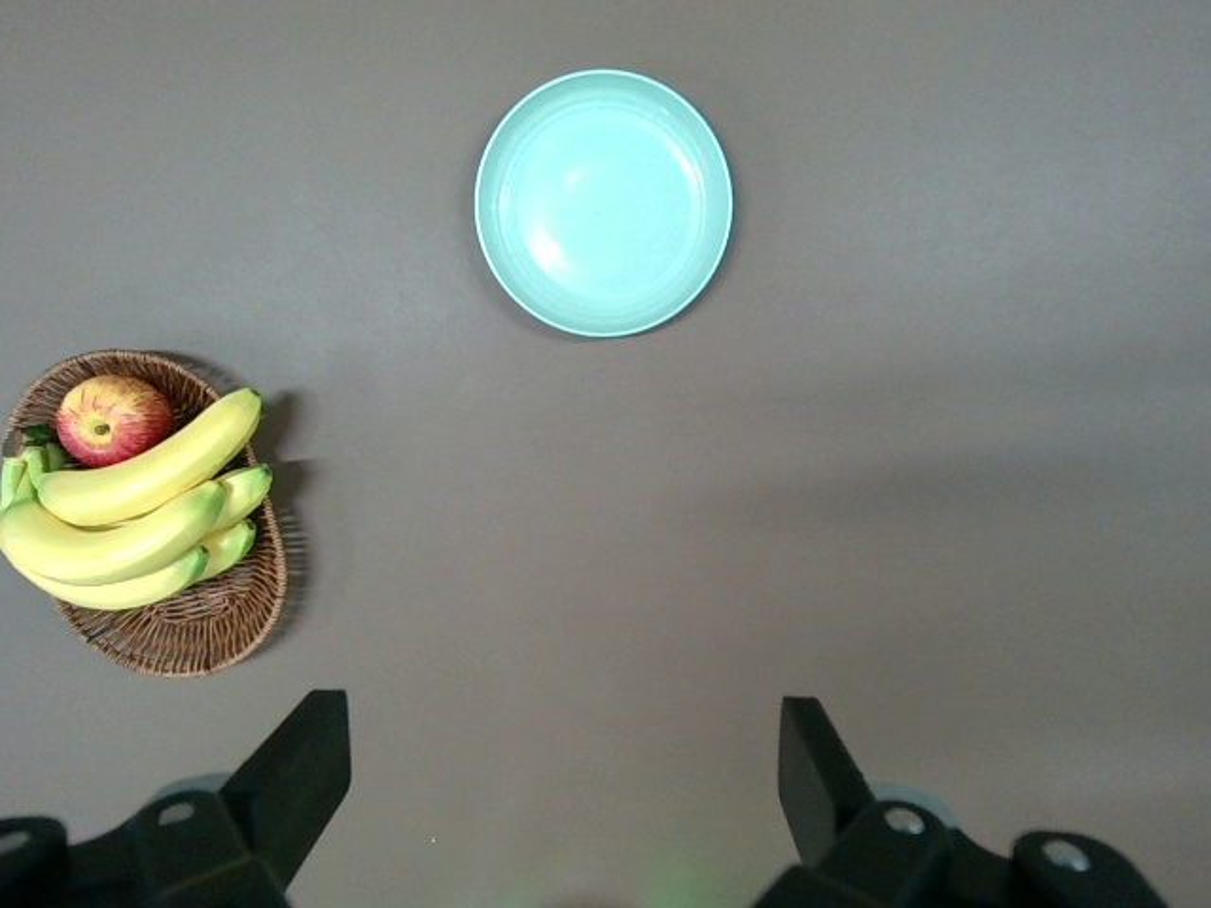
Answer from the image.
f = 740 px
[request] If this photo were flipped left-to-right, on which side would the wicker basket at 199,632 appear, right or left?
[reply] right
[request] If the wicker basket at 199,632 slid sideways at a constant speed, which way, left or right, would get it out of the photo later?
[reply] right
